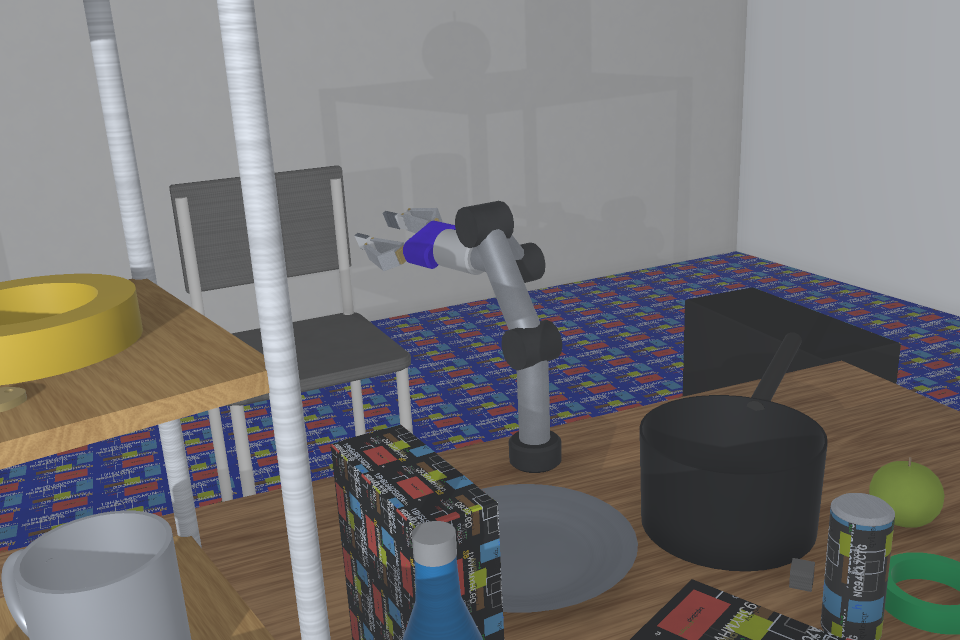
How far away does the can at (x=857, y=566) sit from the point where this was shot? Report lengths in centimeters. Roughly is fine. About 79 centimetres.
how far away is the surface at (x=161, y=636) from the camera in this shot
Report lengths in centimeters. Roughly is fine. About 48 centimetres.
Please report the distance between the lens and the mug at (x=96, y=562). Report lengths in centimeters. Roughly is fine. About 52 centimetres.
